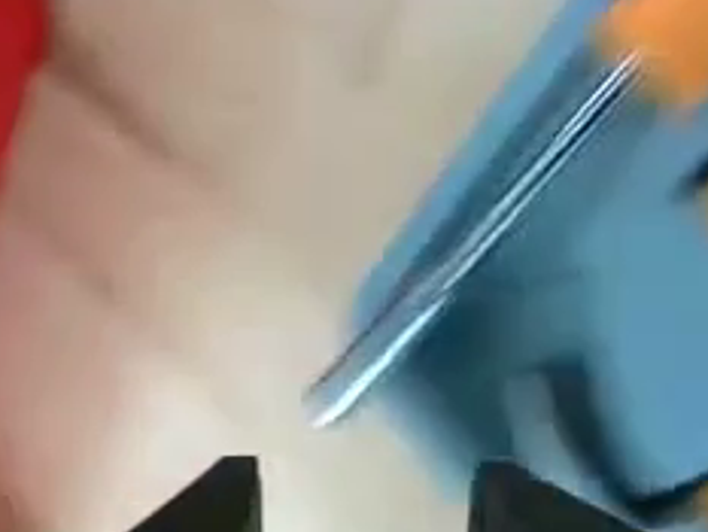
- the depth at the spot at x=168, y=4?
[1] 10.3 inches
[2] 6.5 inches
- [1] 10.3 inches
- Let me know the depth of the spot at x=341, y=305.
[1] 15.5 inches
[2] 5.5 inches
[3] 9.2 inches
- [3] 9.2 inches
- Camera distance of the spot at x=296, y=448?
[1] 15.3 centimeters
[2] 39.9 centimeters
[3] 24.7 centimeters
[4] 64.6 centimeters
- [3] 24.7 centimeters
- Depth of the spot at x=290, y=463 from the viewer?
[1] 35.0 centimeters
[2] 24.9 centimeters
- [2] 24.9 centimeters
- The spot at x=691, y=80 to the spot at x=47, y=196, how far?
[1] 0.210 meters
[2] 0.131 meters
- [1] 0.210 meters
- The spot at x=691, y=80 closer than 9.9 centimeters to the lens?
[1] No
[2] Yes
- [1] No
